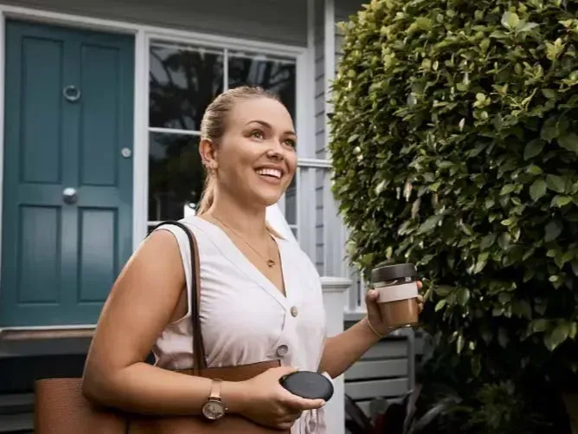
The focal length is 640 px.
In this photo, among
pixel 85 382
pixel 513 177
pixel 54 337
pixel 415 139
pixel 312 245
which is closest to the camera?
pixel 85 382

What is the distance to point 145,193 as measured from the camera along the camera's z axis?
455 centimetres

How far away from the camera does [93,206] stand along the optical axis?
436cm

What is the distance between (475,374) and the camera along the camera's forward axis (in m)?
2.91

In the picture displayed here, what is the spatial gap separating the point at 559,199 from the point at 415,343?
2965 millimetres

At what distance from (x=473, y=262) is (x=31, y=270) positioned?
2910mm

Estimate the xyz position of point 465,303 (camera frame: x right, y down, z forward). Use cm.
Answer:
(72, 35, 260)

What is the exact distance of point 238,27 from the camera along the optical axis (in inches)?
198

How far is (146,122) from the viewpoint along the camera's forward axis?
4594mm

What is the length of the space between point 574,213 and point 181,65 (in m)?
3.38

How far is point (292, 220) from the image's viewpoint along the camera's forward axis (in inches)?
204

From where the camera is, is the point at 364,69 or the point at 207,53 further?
the point at 207,53

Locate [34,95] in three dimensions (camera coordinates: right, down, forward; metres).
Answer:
(-1.71, -0.81, 4.27)

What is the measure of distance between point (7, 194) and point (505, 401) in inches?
133

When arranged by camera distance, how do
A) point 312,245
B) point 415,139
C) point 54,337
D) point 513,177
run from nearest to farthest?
point 513,177 < point 415,139 < point 54,337 < point 312,245

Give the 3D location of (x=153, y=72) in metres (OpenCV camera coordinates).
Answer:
(-1.01, -1.07, 4.73)

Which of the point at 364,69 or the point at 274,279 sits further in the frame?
the point at 364,69

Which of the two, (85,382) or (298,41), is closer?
(85,382)

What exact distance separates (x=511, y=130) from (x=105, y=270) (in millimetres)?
2997

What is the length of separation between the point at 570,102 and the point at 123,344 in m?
1.83

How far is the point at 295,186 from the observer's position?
504cm

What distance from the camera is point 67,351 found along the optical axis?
148 inches

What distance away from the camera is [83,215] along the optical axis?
4.34 m
